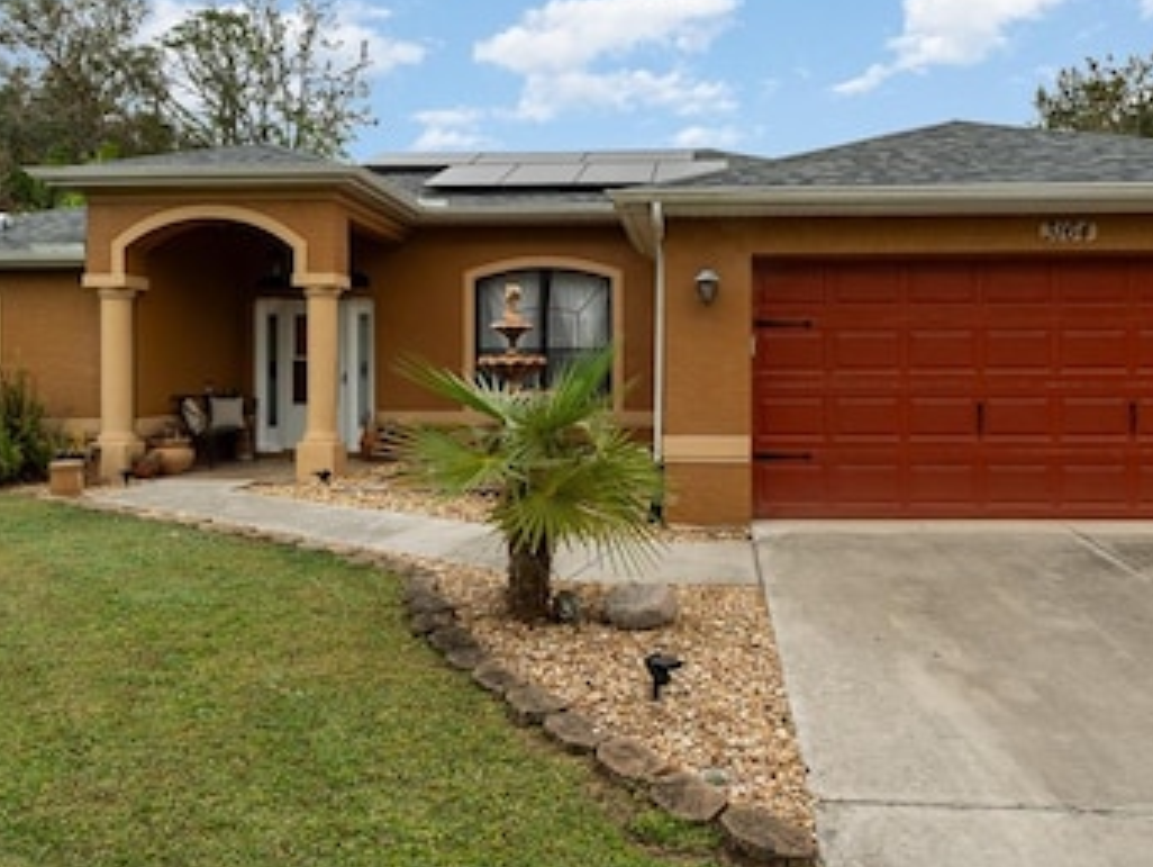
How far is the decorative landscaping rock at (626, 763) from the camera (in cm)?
337.7
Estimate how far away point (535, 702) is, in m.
3.910
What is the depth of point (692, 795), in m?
3.102
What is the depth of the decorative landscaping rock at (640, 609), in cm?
503.9
